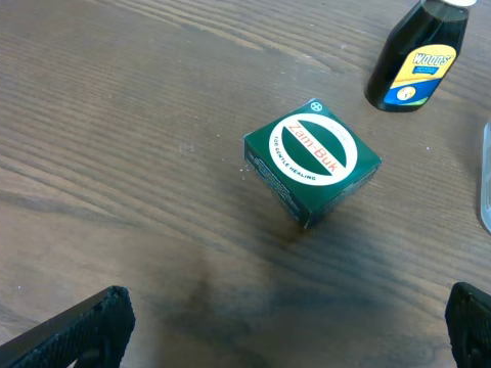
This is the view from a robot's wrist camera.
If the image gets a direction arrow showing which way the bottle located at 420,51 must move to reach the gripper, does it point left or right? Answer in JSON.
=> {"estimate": "left"}
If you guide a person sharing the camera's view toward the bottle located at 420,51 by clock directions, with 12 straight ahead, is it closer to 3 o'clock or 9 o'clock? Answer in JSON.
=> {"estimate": "3 o'clock"}
